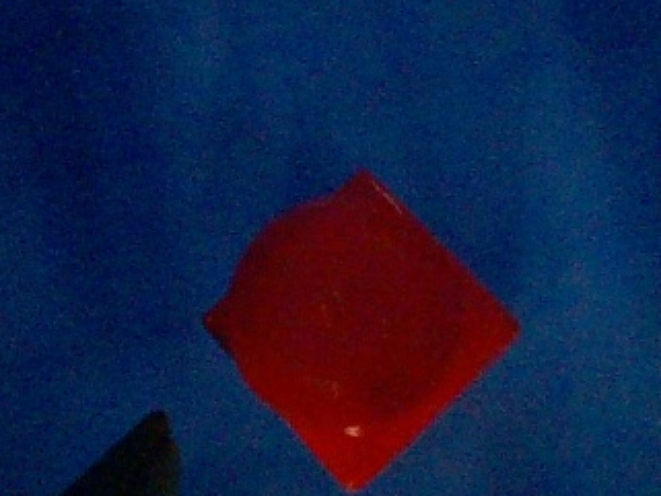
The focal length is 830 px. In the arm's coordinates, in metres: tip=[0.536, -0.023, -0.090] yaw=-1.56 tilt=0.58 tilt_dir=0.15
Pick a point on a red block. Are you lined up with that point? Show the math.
Red block: at (351, 320)
Spot straight below the gripper: (429, 419)
Gap right in the picture: about -0.011 m
Gap up in the picture: about 0.014 m
Picture right, in the arm's axes = (cos(yaw), sin(yaw)) = (cos(-1.56), sin(-1.56)) = (0.011, -1.000)
Picture up, in the arm's axes = (-sin(yaw), cos(yaw)) = (1.000, 0.011)
Move = gap right * picture right + gap up * picture up = -0.011 * (0.011, -1.000) + 0.014 * (1.000, 0.011) = (0.014, 0.011) m
Goal = tip + move = (0.536, -0.023) + (0.014, 0.011) = (0.550, -0.012) m
Length of the move = sqrt(0.014^2 + 0.011^2) = 0.018 m
Lined up (within 0.02 m)? 0.018 < 0.02, so yes
